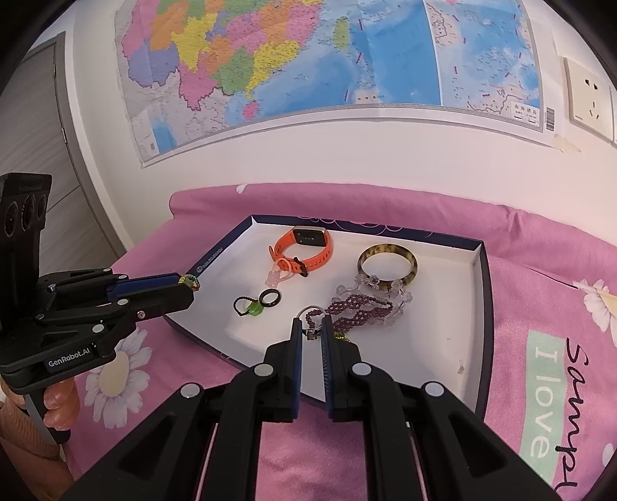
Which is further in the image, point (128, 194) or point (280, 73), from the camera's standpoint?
point (128, 194)

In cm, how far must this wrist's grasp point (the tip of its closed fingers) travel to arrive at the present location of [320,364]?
6.0

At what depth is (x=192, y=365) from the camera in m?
0.188

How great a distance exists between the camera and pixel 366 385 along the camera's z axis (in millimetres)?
71

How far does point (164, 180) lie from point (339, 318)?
0.643 meters

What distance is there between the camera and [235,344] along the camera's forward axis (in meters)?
0.199

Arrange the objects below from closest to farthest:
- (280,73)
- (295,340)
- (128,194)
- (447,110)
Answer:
1. (295,340)
2. (447,110)
3. (280,73)
4. (128,194)

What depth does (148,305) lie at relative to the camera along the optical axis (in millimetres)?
115

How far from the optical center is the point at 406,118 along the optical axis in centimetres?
22.3

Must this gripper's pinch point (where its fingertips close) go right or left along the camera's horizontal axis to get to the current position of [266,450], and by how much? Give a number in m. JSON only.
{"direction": "left", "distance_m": 0.031}

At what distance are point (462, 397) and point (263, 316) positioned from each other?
18.6 cm

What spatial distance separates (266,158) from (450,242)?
304 mm

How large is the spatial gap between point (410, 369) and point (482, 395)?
2.39 inches

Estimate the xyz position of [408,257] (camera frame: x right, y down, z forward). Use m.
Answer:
(0.104, -0.010, 0.234)

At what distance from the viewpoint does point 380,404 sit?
6.1cm

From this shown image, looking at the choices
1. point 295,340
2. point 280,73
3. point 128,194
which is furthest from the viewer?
point 128,194

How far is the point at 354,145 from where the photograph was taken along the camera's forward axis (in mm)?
280

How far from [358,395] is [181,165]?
59.5cm

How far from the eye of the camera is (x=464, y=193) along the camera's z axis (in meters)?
0.244

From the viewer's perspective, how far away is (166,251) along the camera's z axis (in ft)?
1.213

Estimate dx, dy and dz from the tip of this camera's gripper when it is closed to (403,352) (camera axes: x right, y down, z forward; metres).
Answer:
(0.071, 0.030, 0.035)

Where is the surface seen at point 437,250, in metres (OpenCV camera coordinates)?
(0.134, -0.018, 0.223)

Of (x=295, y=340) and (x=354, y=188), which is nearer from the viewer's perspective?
(x=295, y=340)

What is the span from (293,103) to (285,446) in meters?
0.382

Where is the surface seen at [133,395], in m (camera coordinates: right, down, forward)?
(-0.178, 0.130, 0.162)

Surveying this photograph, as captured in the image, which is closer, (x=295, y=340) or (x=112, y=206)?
(x=295, y=340)

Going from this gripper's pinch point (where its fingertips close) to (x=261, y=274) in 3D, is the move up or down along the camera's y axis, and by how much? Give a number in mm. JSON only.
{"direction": "up", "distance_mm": 27}
